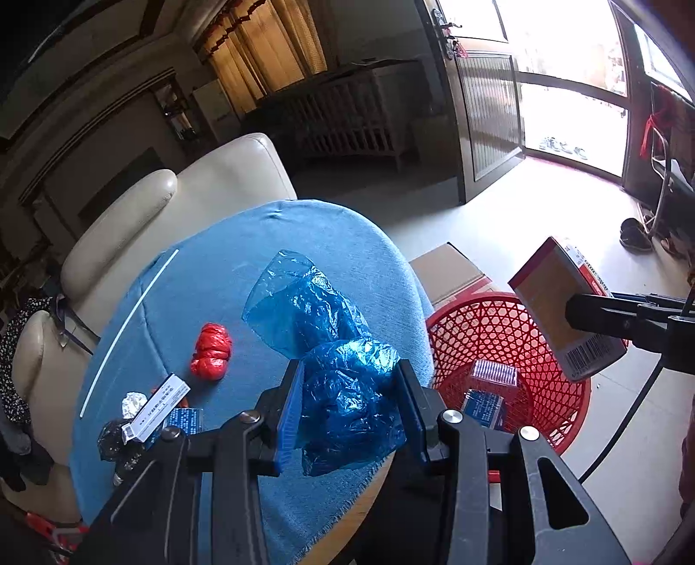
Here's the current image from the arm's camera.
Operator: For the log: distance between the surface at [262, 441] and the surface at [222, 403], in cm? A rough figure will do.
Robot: They're about 26 centimetres apart.
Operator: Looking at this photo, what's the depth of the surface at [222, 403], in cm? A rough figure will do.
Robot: Roughly 28 centimetres from the viewpoint.
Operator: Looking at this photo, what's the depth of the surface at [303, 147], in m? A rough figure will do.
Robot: Its depth is about 2.25 metres.
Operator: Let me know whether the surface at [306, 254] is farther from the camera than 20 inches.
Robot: Nope
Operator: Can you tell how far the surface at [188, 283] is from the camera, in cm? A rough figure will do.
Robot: The surface at [188, 283] sits about 51 centimetres away.
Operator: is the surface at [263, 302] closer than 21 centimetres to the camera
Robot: Yep
